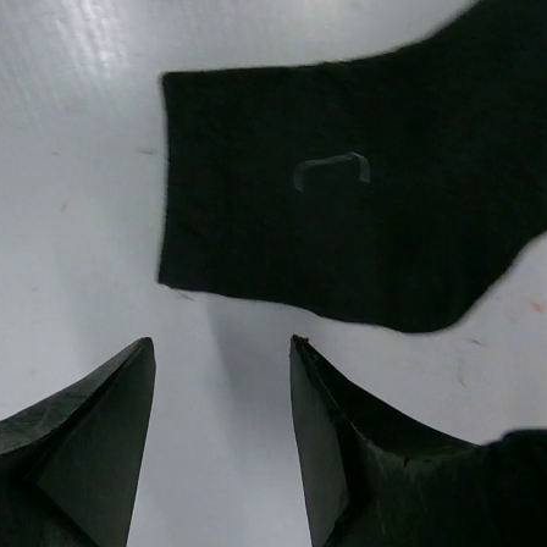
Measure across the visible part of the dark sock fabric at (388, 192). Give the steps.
Physical span: about 10.3 cm
Endpoints: (388, 54), (388, 326)
Span in pixels = 326 - 54 = 272 px
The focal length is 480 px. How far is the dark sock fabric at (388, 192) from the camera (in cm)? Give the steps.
Distance = focal length * physical span / span in pixels = 480 * 10.3 / 272 = 18.2 cm
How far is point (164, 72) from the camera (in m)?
0.17
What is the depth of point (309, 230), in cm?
18.6
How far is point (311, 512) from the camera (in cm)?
10.8
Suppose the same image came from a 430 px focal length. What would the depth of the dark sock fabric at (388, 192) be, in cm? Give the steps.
Distance = focal length * physical span / span in pixels = 430 * 10.3 / 272 = 16.3 cm
